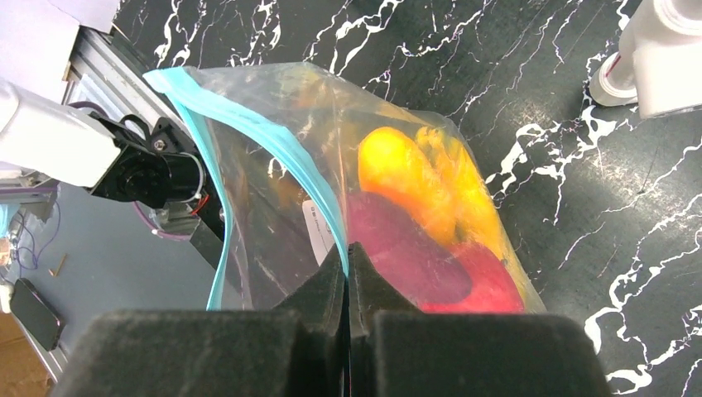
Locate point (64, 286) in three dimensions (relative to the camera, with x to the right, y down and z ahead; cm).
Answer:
(-51.8, 15.2, 63.9)

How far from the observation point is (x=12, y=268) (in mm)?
701

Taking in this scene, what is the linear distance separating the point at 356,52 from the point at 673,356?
391 millimetres

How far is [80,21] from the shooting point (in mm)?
545

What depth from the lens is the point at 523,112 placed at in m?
0.318

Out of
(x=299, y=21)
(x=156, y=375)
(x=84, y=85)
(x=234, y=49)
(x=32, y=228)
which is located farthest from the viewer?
(x=32, y=228)

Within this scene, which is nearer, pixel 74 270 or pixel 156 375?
pixel 156 375

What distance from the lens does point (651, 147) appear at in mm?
282

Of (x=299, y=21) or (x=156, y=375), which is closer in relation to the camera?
(x=156, y=375)

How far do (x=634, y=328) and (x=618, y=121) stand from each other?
17.2 cm

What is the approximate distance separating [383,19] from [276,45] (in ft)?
0.434

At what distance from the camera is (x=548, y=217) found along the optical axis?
0.315 metres

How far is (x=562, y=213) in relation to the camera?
1.019ft

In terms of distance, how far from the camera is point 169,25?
1.604ft

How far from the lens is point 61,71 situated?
1.891 ft

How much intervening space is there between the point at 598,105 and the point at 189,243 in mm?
496

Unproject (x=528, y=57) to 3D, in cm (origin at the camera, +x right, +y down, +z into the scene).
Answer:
(15.6, -12.7, 31.3)
